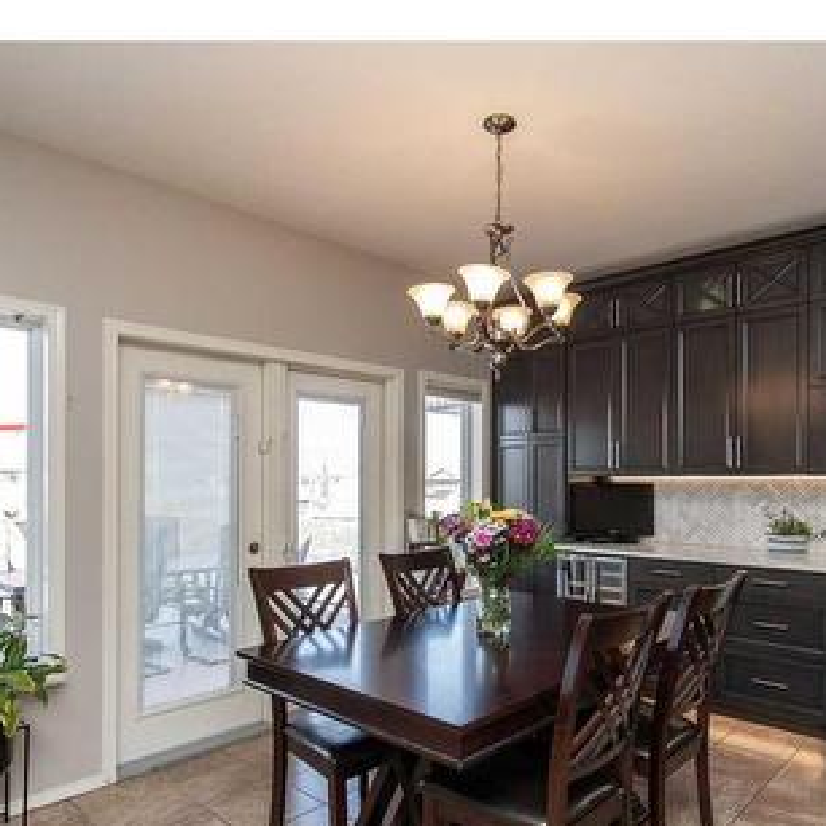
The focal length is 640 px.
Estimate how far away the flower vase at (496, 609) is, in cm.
244.3
